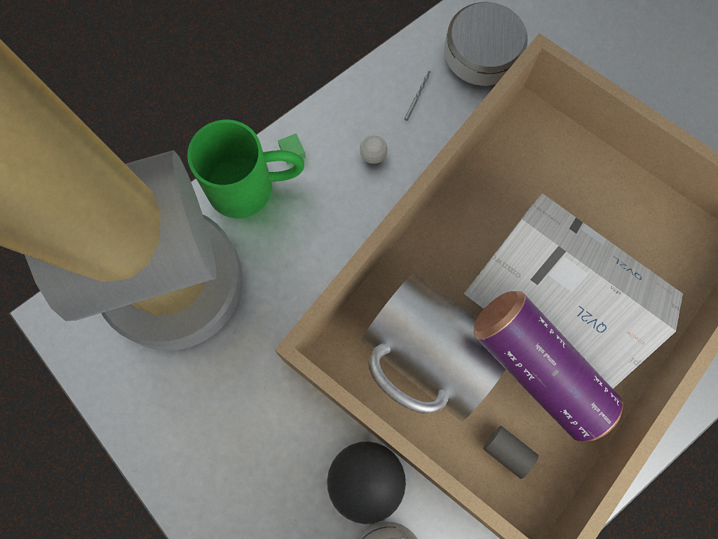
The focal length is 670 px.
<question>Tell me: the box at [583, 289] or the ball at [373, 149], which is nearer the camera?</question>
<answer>The box.</answer>
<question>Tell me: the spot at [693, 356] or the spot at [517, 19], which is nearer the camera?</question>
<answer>The spot at [693, 356].</answer>
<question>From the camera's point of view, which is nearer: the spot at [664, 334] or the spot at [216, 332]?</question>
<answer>The spot at [664, 334].</answer>
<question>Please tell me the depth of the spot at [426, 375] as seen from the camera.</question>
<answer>About 57.6 cm.</answer>
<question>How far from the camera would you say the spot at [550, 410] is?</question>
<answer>About 54.8 cm.</answer>
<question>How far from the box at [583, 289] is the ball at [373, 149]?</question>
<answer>About 25.0 cm.</answer>
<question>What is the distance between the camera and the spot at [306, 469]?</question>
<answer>About 62.1 cm.</answer>
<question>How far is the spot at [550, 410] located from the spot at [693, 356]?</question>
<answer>About 14.7 cm.</answer>
